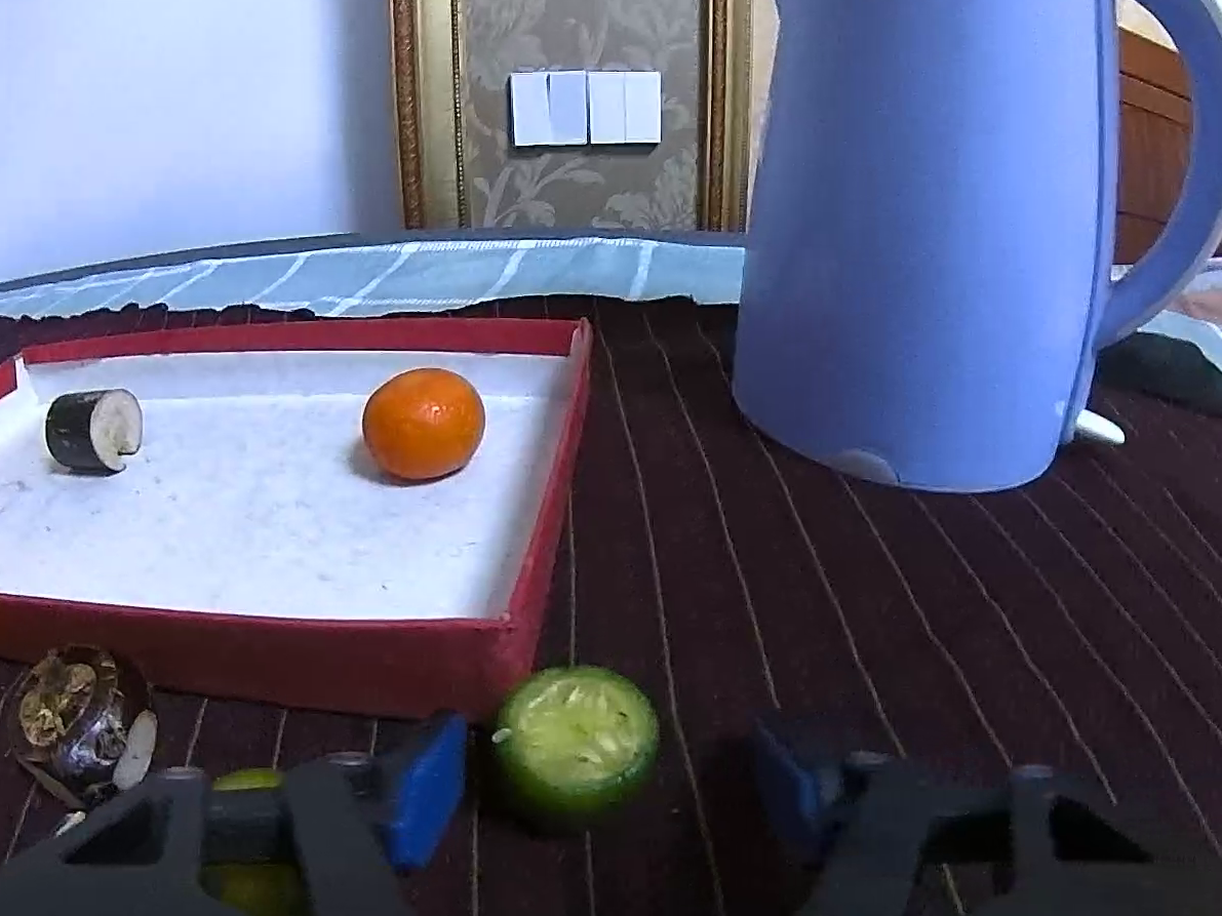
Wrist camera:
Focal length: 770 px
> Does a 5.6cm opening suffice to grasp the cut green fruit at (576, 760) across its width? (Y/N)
Y
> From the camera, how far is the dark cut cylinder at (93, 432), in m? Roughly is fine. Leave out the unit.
0.26
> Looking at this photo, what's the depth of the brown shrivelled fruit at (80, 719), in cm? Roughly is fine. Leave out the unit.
14
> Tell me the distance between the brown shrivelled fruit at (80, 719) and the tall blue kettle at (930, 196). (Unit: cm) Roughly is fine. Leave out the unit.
28
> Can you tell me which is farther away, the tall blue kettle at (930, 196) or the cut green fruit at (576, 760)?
tall blue kettle
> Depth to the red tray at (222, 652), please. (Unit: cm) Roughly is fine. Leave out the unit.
16
